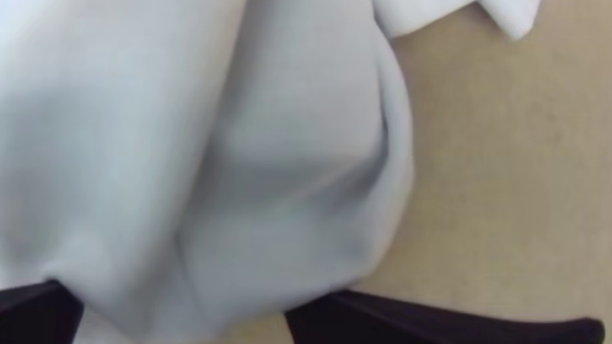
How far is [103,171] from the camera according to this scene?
79 millimetres

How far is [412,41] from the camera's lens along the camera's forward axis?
0.16 metres

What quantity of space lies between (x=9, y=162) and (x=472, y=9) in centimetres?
17.7

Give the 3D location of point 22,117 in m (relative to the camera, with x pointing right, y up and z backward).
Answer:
(-0.058, 0.012, -0.073)

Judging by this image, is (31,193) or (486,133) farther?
(486,133)

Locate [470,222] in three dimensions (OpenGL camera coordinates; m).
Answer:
(0.068, -0.020, -0.163)

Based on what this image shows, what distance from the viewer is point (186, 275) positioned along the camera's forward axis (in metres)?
0.09

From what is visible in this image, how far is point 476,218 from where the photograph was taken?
0.538 feet

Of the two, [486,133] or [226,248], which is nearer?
[226,248]

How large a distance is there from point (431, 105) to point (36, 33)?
0.443ft

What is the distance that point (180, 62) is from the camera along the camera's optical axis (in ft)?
0.25

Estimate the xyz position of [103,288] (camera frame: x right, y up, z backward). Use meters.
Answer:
(-0.044, -0.027, -0.085)

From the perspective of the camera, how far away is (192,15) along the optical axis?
0.07m

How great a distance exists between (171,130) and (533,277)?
0.17 m

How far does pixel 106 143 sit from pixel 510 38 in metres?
0.17

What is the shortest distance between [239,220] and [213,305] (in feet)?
0.07

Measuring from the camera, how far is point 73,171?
0.08 m

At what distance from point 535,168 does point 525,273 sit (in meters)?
0.04

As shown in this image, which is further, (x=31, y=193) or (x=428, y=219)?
(x=428, y=219)

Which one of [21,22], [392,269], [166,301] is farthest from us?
[392,269]

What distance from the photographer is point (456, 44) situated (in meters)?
0.16

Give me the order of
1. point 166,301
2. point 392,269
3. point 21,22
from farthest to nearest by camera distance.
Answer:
point 392,269, point 166,301, point 21,22

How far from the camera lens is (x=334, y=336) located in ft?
0.29
